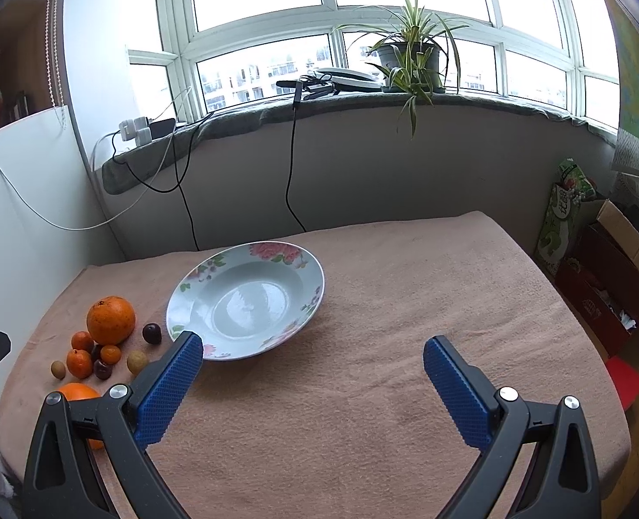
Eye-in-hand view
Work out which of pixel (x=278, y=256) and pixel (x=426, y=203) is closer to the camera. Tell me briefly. I'd say pixel (x=278, y=256).
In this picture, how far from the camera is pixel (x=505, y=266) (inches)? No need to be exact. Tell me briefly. Somewhere near 11 in.
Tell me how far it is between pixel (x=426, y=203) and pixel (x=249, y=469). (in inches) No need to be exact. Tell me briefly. Estimated: 22 in.
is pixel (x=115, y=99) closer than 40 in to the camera Yes
